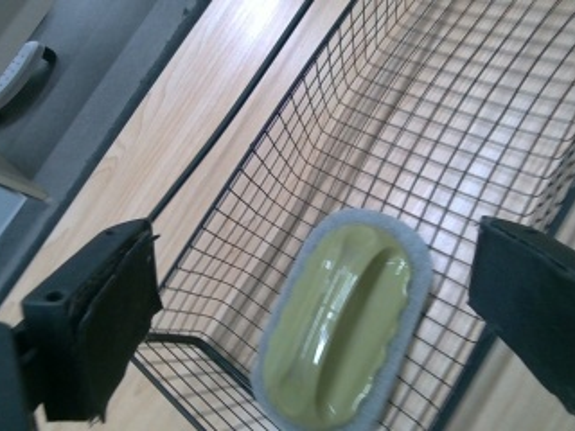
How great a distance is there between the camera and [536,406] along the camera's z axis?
0.202 meters

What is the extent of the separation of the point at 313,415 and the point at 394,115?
203 mm

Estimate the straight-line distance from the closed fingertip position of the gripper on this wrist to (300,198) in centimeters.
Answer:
17.4

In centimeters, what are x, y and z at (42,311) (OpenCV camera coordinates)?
(-3.8, 1.5, 5.9)

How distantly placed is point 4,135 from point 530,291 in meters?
1.914

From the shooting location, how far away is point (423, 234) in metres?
0.249

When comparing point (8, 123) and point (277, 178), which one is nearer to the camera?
point (277, 178)

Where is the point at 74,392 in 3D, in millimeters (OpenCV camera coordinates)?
(-36, 30, 64)

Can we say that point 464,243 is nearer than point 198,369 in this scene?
Yes

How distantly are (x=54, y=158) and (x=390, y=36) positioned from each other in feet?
4.591

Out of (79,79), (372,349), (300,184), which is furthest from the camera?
(79,79)

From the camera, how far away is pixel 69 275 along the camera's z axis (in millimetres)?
67

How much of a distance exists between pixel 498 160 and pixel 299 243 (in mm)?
137

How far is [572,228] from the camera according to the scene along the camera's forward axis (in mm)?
222

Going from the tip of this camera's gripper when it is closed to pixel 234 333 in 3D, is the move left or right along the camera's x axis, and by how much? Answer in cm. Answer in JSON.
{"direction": "left", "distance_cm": 4.2}

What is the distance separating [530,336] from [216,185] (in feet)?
0.871

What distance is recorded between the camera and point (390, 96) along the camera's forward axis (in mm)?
288

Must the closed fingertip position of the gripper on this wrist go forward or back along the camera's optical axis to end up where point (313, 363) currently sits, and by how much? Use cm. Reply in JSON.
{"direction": "forward", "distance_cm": 8.4}

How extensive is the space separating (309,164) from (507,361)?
0.573 feet

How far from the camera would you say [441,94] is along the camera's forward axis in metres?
0.275

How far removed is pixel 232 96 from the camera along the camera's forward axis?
1.131 ft

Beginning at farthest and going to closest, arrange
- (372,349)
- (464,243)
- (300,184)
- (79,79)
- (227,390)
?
(79,79) > (300,184) > (227,390) > (464,243) > (372,349)

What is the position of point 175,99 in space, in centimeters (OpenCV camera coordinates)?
(-10.8, -11.1, 36.9)

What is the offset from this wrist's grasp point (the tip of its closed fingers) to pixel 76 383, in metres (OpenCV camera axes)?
(-0.040, 0.020, -0.051)

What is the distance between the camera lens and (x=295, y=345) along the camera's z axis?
7.97 inches

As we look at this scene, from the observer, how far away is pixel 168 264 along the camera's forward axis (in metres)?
0.311

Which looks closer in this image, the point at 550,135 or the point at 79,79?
the point at 550,135
